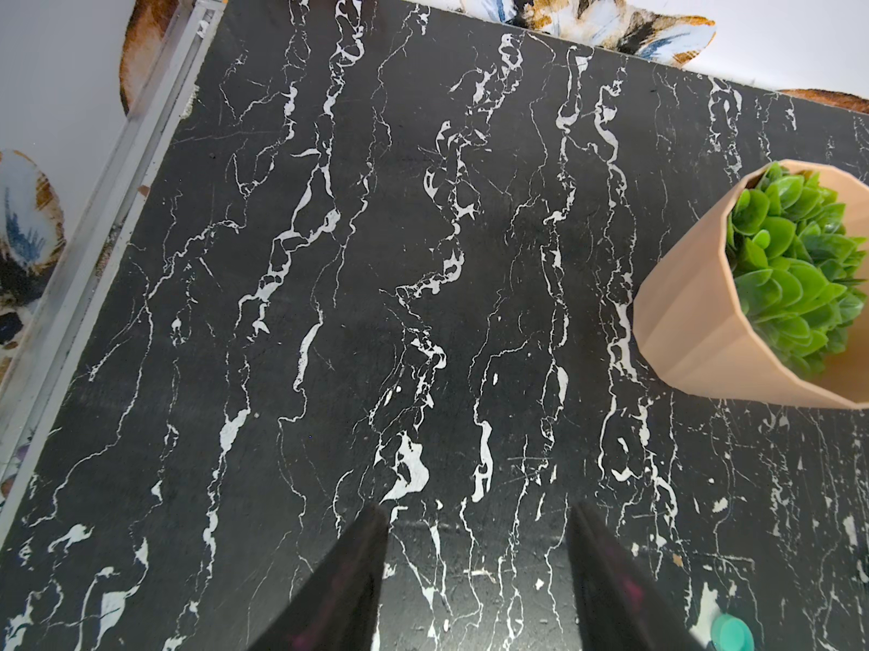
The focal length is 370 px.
From the camera's point of view, which way should the gripper move to reach the green plant at [794, 256], right or left?
Right
Would a small rightward shift of the gripper, as seen by the wrist camera, take it away from or toward the potted plant at [729, 329]?
Toward
